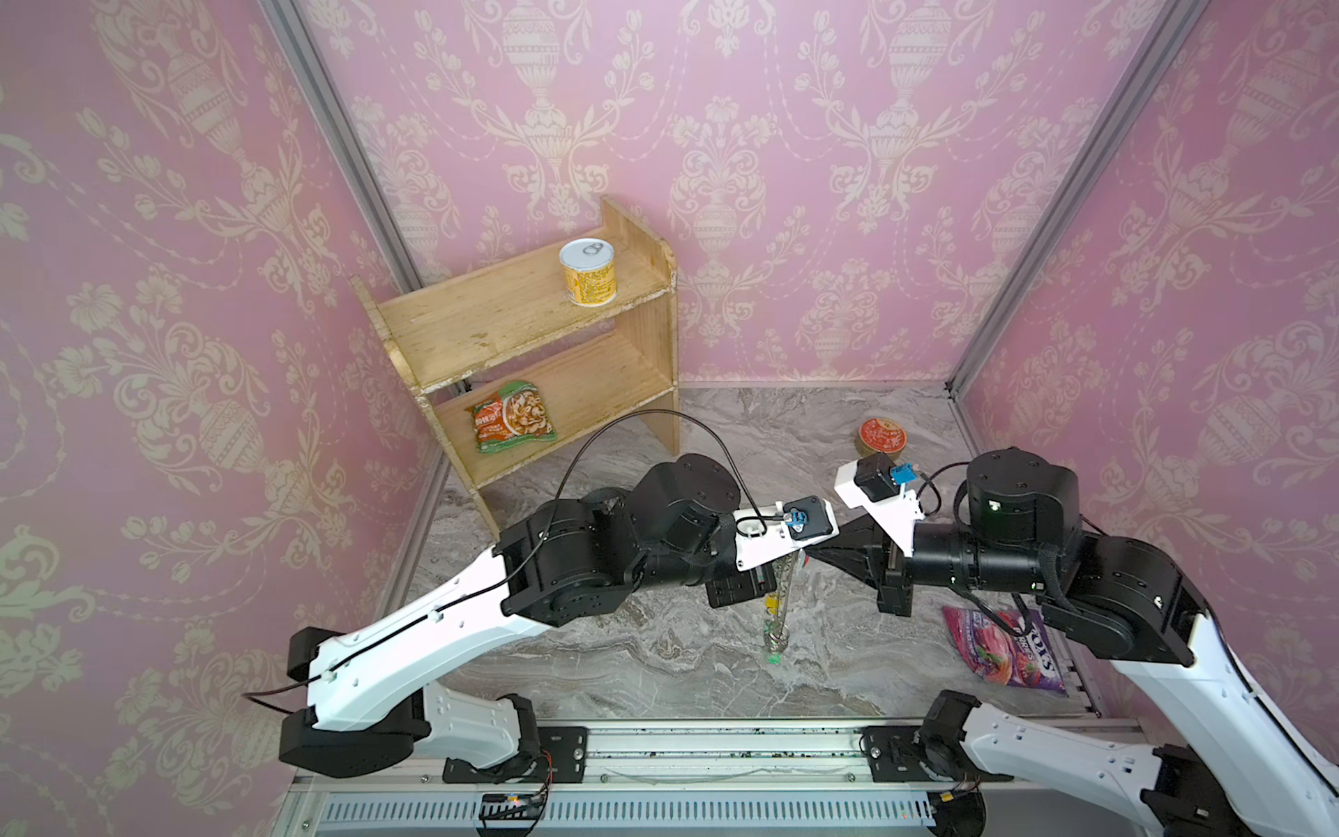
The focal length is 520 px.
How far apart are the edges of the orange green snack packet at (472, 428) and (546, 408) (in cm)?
12.4
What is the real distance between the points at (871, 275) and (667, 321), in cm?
48.1
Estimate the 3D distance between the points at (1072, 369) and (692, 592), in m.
0.78
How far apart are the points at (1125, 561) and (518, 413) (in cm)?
79.0
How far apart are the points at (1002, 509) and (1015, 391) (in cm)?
83.0
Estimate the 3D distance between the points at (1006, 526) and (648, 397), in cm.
63.0
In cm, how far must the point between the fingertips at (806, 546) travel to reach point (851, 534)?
5.7
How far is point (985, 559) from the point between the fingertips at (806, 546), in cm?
16.3
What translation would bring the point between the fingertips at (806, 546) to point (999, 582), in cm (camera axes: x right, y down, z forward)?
13.5, 0.7, -10.7
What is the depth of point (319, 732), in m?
0.38
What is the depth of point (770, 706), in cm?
78.8
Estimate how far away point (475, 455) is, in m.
0.83
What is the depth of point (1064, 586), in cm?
39.8
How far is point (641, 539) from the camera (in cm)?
37.5
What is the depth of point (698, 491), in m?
0.37
